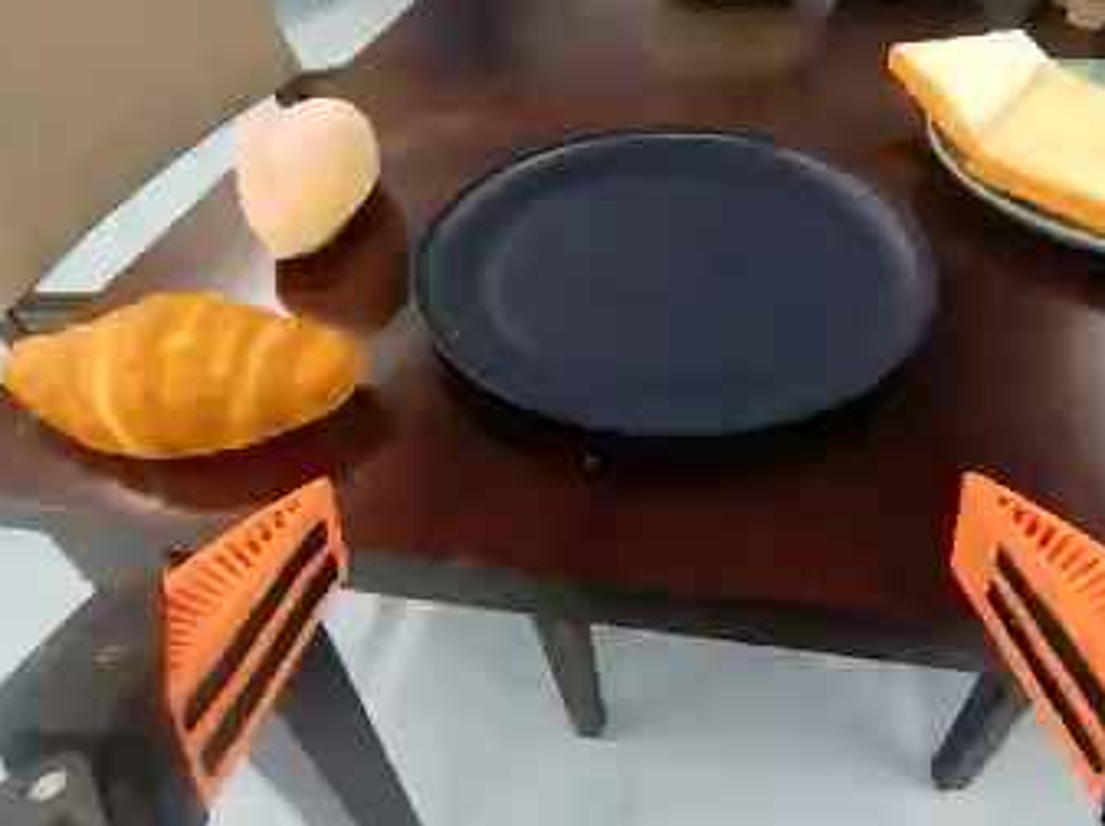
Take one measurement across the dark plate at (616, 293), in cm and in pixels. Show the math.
True size ≈ 24.4 cm
Endpoints: (411, 293), (936, 293)
Size in the image = 936 - 411 = 525 px
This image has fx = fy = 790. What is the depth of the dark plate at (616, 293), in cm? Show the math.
Depth = focal length * true size / size in the image = 790 * 24.4 / 525 = 36.7 cm
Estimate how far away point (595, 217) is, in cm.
43.3
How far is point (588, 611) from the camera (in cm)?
28.2
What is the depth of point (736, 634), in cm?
27.8
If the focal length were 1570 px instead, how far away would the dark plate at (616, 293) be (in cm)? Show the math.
Depth = focal length * true size / size in the image = 1570 * 24.4 / 525 = 73.0 cm
